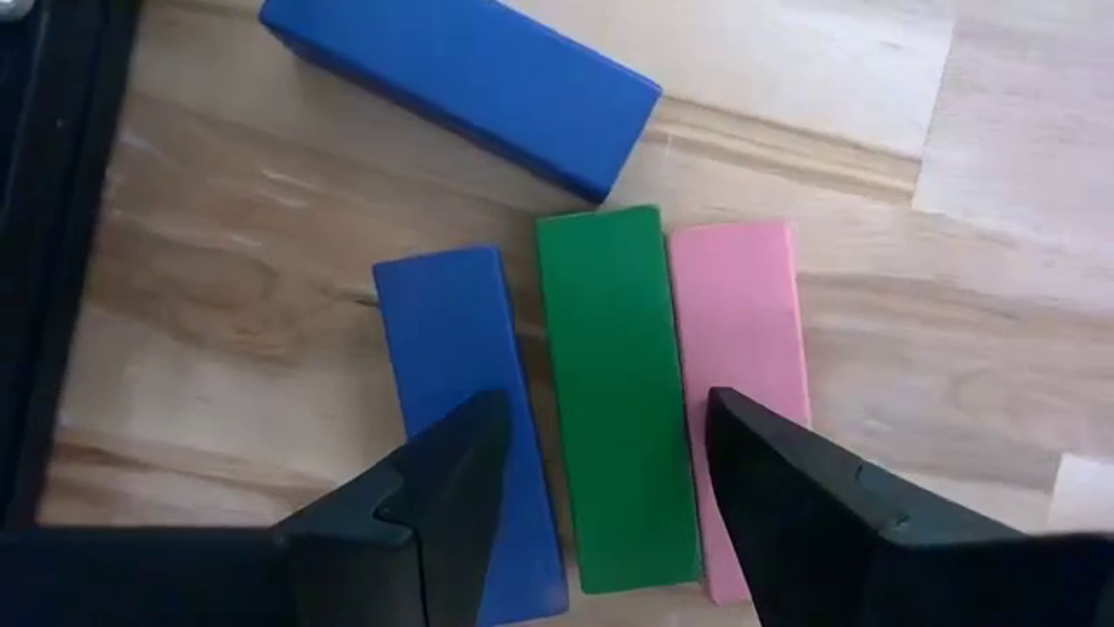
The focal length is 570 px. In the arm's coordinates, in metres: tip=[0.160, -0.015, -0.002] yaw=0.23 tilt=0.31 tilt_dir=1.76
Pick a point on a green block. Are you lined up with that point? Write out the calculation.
Green block: pixel (601, 249)
Going straight down, the gripper lands at: (612, 416)
Error right in the picture ≈ -0.003 m
Error up in the picture ≈ 0.031 m
Picture right, in the arm's axes = (cos(yaw), sin(yaw)) = (cos(0.23), sin(0.23)) = (0.974, 0.228)
Picture up, in the arm's axes = (-sin(yaw), cos(yaw)) = (-0.228, 0.974)
Move = error right × picture right + error up × picture up = -0.003 × (0.974, 0.228) + 0.031 × (-0.228, 0.974) = (-0.010, 0.030) m
Target = tip + move = (0.160, -0.015) + (-0.010, 0.030) = (0.150, 0.015) m
Distance to move = √((-0.010)² + 0.030²) = 0.032 m
Lined up (within 0.02 m)? 0.032 ≥ 0.02, so no
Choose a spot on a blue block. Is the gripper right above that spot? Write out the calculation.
Blue block: pixel (470, 63)
Going straight down, the gripper lands at: (612, 416)
Error right in the picture ≈ -0.026 m
Error up in the picture ≈ 0.068 m
Picture right, in the arm's axes = (cos(yaw), sin(yaw)) = (cos(0.23), sin(0.23)) = (0.974, 0.228)
Picture up, in the arm's axes = (-sin(yaw), cos(yaw)) = (-0.228, 0.974)
Move = error right × picture right + error up × picture up = -0.026 × (0.974, 0.228) + 0.068 × (-0.228, 0.974) = (-0.041, 0.060) m
Target = tip + move = (0.160, -0.015) + (-0.041, 0.060) = (0.119, 0.045) m
Distance to move = √((-0.041)² + 0.060²) = 0.073 m
Lined up (within 0.02 m)? 0.073 ≥ 0.02, so no
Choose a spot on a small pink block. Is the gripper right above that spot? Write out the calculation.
Small pink block: pixel (728, 258)
Going straight down, the gripper lands at: (612, 416)
Error right in the picture ≈ 0.022 m
Error up in the picture ≈ 0.030 m
Picture right, in the arm's axes = (cos(yaw), sin(yaw)) = (cos(0.23), sin(0.23)) = (0.974, 0.228)
Picture up, in the arm's axes = (-sin(yaw), cos(yaw)) = (-0.228, 0.974)
Move = error right × picture right + error up × picture up = 0.022 × (0.974, 0.228) + 0.030 × (-0.228, 0.974) = (0.015, 0.034) m
Target = tip + move = (0.160, -0.015) + (0.015, 0.034) = (0.175, 0.019) m
Distance to move = √(0.015² + 0.034²) = 0.037 m
Lined up (within 0.02 m)? 0.037 ≥ 0.02, so no
